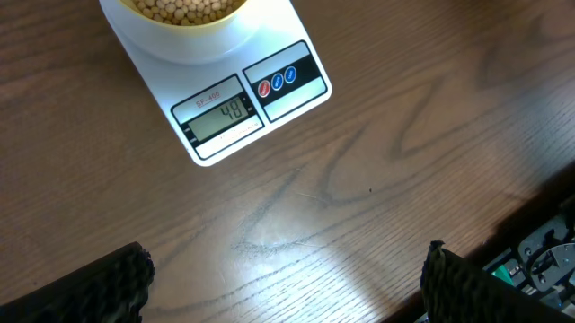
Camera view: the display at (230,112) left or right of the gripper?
left

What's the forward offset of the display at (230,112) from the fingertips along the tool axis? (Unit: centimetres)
19.2

